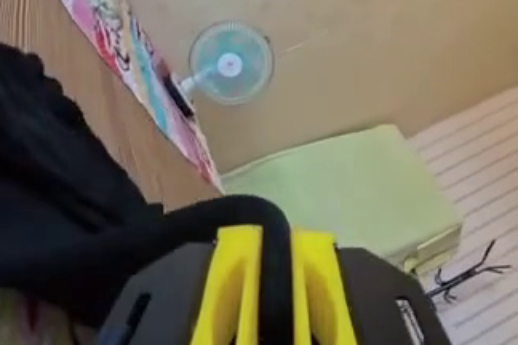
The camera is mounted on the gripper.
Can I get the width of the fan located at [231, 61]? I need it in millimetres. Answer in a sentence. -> Edge to edge, the fan located at [231, 61] spans 439 millimetres.
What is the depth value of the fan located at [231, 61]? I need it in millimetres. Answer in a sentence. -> Looking through the camera, the fan located at [231, 61] is about 2199 millimetres away.
